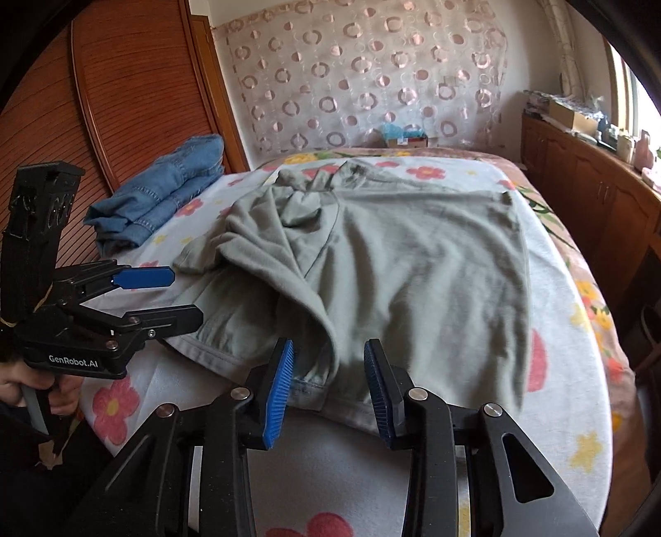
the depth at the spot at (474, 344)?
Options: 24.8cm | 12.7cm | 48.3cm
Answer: 12.7cm
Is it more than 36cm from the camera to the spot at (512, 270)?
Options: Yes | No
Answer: No
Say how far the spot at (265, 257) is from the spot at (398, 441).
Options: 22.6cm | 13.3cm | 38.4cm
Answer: 13.3cm
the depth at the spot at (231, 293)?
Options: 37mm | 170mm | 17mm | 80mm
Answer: 170mm
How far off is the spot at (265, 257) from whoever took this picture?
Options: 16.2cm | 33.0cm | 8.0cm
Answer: 16.2cm
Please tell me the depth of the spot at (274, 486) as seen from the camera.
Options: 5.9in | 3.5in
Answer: 3.5in
